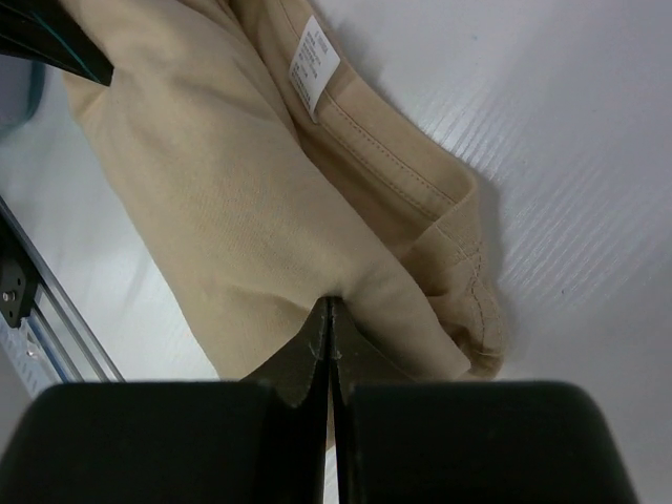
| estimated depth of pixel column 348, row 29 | 17.5 centimetres |
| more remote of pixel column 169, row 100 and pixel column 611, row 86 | Pixel column 169, row 100 |
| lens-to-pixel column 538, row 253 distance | 14.5 centimetres |
